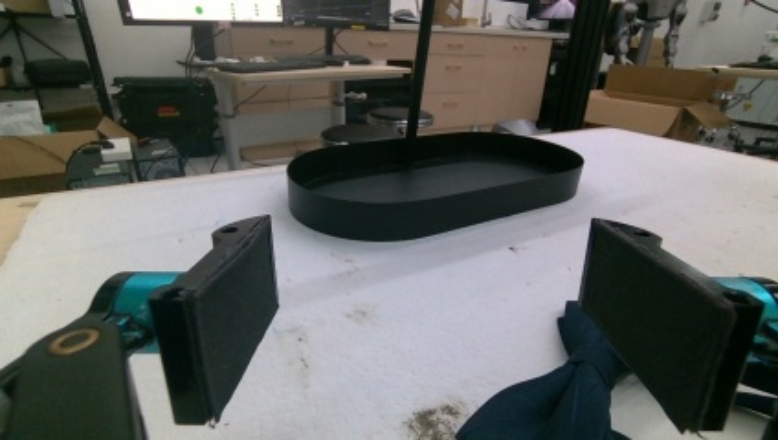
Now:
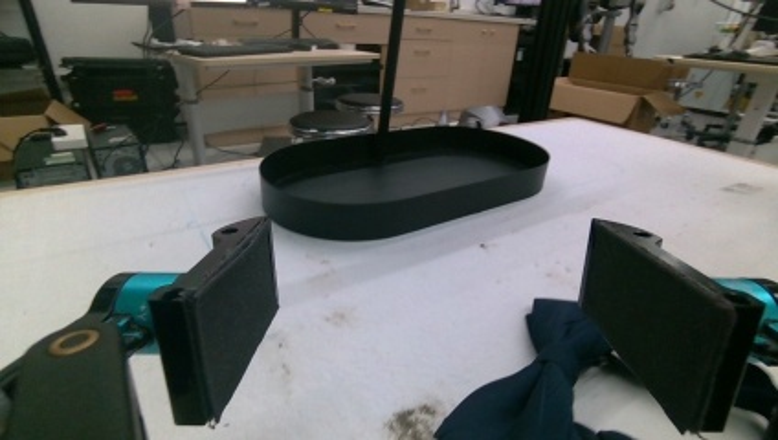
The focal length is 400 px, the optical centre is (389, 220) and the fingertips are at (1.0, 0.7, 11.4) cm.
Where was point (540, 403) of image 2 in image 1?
[573, 404]
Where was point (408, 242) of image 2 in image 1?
[435, 244]
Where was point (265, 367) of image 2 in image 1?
[283, 361]
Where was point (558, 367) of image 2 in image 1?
[593, 369]
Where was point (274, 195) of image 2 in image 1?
[300, 195]
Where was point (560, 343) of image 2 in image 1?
[594, 345]
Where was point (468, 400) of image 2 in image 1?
[494, 400]
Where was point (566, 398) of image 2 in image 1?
[601, 401]
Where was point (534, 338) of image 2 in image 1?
[566, 341]
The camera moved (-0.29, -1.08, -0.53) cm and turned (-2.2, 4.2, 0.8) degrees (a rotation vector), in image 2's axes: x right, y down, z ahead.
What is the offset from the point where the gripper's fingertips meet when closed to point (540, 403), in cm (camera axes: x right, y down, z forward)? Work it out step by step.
Same point in image 1: (573, 404)
Lens distortion: small
Corrected for the turn = (573, 404) rotated by (2.2, -4.2, -0.8) degrees = (538, 378)
Parallax in y = 378 - 403 = -25 px
Pixels from centre = 378 - 220 = 158 px
Depth = (focal length × move down - pixels from centre × move ahead) / parallax = (400 × (-1.08) - 158 × (-0.53)) / (-25) = (-432 - (-83.74)) / (-25) = -348.26 / (-25) = 13.9 cm
Right of the camera = (x - centre x) × depth / focal length = (540 - 389) × 13.9 / 400 = 5.2 cm
Down from the camera = (y - centre y) × depth / focal length = (403 - 220) × 13.9 / 400 = 6.4 cm
Offset = (right, down, depth) - fingertips = (5.2, 6.4, 13.9) - (1.0, 0.7, 11.4) = (4.2, 5.7, 2.5) cm
Between the fingers? no
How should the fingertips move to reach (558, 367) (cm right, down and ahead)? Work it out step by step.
Same point in image 1: (593, 369)
Lens distortion: small
Corrected for the turn = (593, 369) rotated by (2.2, -4.2, -0.8) degrees = (557, 345)
Parallax in y = 345 - 367 = -22 px
Pixels from centre = 345 - 220 = 125 px
Depth = (focal length × move down - pixels from centre × move ahead) / parallax = (400 × (-1.08) - 125 × (-0.53)) / (-22) = (-432 - (-66.25)) / (-22) = -365.75 / (-22) = 16.6 cm
Right of the camera = (x - centre x) × depth / focal length = (558 - 389) × 16.6 / 400 = 7.0 cm
Down from the camera = (y - centre y) × depth / focal length = (367 - 220) × 16.6 / 400 = 6.1 cm
Offset = (right, down, depth) - fingertips = (7.0, 6.1, 16.6) - (1.0, 0.7, 11.4) = (6.0, 5.4, 5.2) cm
Between the fingers? no
